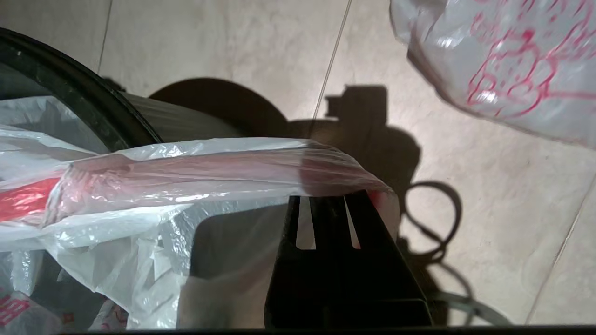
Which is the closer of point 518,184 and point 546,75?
point 546,75

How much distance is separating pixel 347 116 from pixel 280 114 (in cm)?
8.1

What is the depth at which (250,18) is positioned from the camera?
373 millimetres

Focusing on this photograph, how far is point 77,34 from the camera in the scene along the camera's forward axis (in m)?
0.415

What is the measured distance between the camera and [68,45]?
419 mm

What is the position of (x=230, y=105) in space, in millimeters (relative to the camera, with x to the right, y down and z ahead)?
(-88, -80, 382)

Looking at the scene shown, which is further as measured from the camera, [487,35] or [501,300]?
[501,300]

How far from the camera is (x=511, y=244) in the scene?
333 mm

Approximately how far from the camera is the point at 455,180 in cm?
33.7

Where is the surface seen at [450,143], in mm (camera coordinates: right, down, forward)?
(168, -28, 334)

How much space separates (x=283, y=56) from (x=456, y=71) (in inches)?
7.63

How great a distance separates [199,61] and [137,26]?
10.3 cm

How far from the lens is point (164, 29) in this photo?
394 mm

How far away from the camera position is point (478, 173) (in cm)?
33.2

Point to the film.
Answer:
(210, 162)

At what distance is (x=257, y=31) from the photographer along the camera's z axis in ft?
1.215

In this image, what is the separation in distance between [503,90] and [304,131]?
0.203 metres

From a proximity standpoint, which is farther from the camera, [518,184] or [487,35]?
[518,184]
